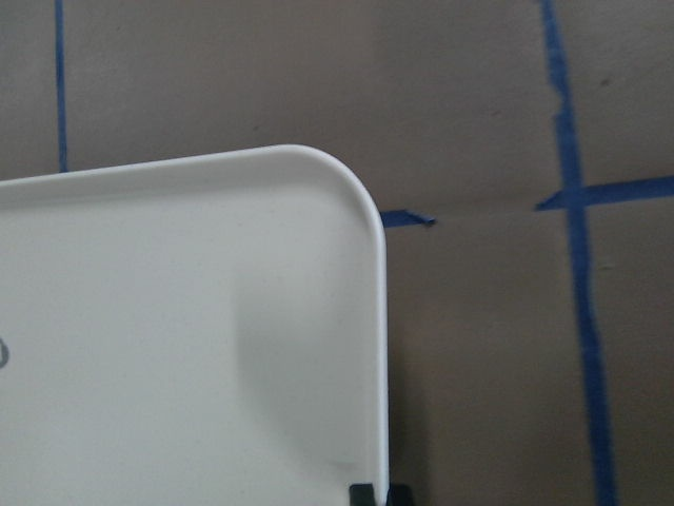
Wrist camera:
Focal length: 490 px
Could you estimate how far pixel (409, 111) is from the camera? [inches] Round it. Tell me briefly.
Looking through the camera, pixel (409, 111) is about 12 in away.

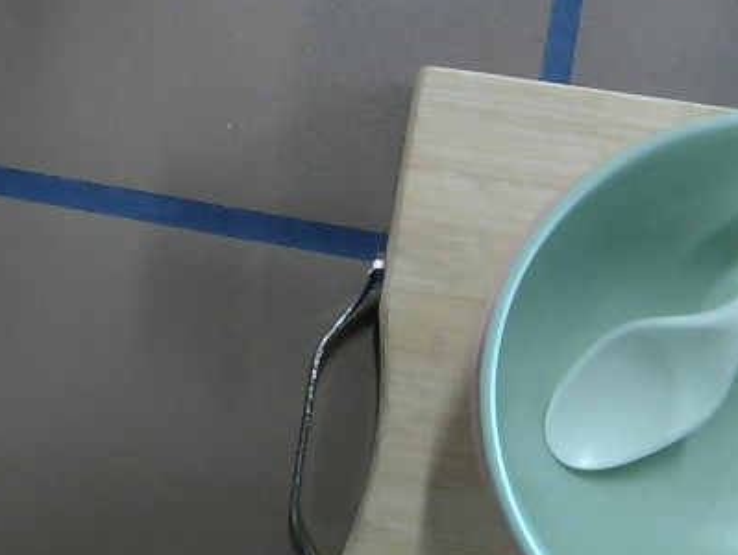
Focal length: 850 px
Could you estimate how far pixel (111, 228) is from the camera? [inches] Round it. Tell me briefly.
Looking through the camera, pixel (111, 228) is about 11 in away.

